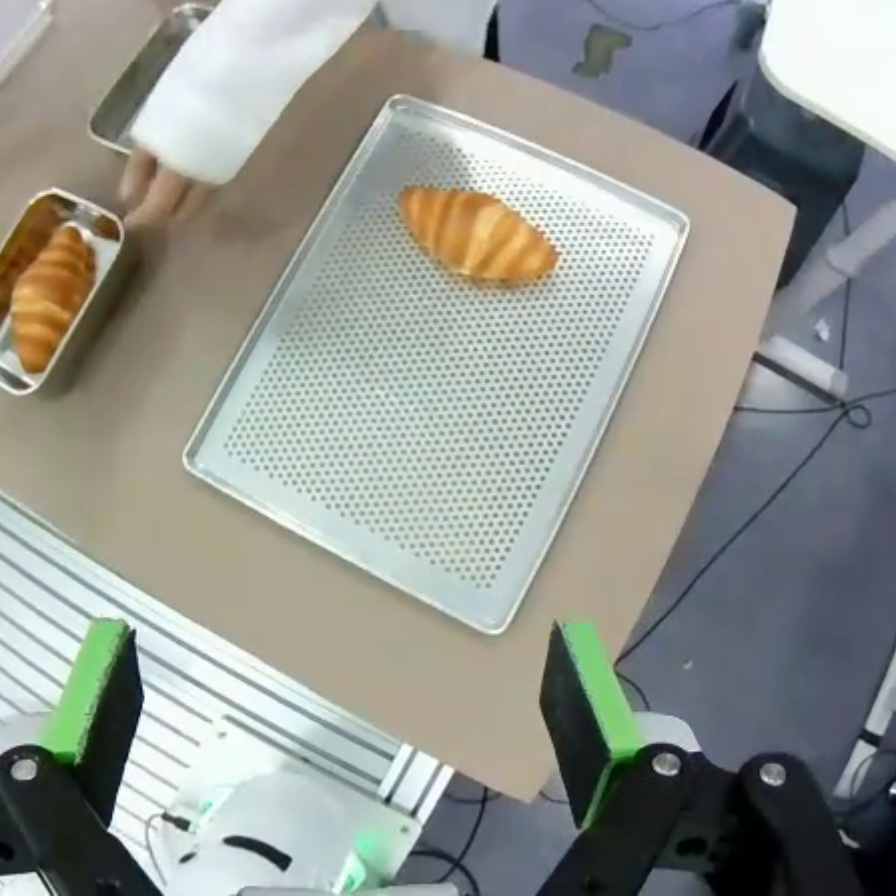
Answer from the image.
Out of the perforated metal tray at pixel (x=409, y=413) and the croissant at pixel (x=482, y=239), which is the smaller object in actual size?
croissant

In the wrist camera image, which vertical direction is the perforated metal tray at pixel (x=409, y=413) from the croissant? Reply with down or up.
down

